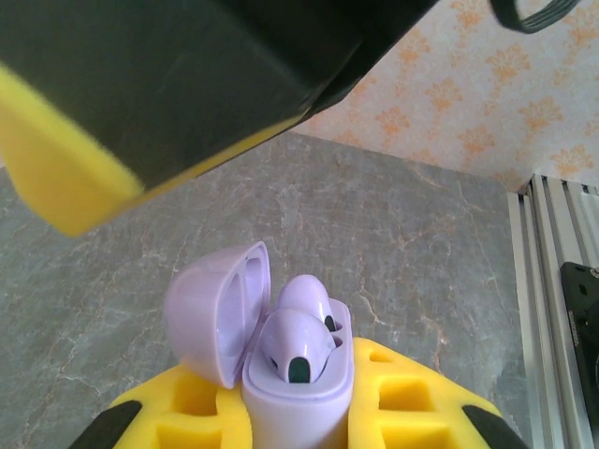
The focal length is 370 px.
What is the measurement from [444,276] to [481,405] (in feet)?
1.274

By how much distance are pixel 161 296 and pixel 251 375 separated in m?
0.343

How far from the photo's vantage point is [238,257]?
74 mm

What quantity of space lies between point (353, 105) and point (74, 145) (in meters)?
0.637

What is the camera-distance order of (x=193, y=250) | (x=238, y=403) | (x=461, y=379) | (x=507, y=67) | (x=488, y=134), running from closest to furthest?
1. (x=238, y=403)
2. (x=461, y=379)
3. (x=193, y=250)
4. (x=507, y=67)
5. (x=488, y=134)

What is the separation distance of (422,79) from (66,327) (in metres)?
0.582

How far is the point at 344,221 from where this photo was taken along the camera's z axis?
1.587 feet

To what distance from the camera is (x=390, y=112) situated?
0.633m

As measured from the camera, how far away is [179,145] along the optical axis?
6.1 cm

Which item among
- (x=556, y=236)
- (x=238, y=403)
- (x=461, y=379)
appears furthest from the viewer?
(x=556, y=236)

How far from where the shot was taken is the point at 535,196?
1.857 ft

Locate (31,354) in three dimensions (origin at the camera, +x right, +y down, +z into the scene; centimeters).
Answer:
(-23.2, 11.4, 32.1)

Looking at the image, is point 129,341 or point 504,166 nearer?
point 129,341

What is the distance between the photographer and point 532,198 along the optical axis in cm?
57.5

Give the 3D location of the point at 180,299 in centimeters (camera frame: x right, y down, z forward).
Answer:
(-2.0, 1.3, 6.4)

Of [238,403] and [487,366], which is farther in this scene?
[487,366]

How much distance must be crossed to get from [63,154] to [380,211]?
1.537 feet

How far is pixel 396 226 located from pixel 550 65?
0.320 metres

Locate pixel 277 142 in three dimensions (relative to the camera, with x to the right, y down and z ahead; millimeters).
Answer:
(-30, -142, 631)

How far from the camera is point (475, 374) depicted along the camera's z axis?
33.2cm

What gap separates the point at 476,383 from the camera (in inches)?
12.81

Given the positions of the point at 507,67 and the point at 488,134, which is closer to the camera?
the point at 507,67

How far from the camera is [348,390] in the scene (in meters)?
0.060
